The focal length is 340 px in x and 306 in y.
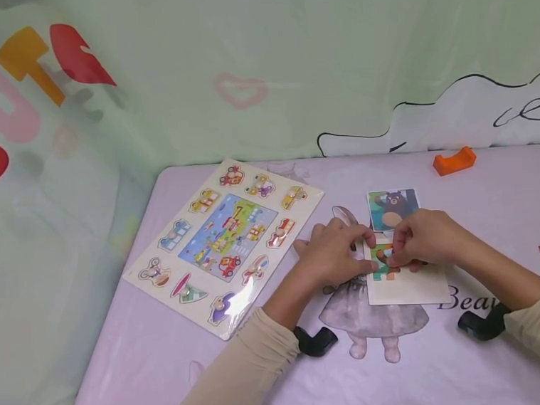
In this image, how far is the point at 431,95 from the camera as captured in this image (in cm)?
45.4

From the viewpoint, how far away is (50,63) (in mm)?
473

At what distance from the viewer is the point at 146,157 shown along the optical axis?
661 millimetres

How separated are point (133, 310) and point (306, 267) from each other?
30.6 cm

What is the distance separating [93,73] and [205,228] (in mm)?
306

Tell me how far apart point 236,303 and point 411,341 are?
0.817 feet

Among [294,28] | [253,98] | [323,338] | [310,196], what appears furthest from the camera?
[310,196]

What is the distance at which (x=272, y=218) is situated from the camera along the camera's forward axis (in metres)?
0.58

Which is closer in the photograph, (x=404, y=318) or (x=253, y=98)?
(x=404, y=318)

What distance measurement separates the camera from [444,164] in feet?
1.79

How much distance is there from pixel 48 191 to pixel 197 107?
0.789 ft

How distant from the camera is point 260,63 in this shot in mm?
450

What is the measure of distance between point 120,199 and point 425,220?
0.49m

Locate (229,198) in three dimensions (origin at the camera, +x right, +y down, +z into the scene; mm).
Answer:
(-72, -8, 629)

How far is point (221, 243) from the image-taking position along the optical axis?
1.906 feet

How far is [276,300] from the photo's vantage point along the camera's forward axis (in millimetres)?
408

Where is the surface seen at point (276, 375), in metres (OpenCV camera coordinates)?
(0.009, 0.219, 0.400)

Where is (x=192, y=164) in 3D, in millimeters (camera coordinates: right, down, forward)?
(-155, -85, 708)

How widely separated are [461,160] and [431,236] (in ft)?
0.72

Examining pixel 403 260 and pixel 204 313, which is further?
pixel 204 313

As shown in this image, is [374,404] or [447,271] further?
[447,271]

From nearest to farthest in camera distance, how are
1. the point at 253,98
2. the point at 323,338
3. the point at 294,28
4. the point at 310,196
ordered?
the point at 294,28, the point at 323,338, the point at 253,98, the point at 310,196

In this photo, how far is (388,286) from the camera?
0.47 metres
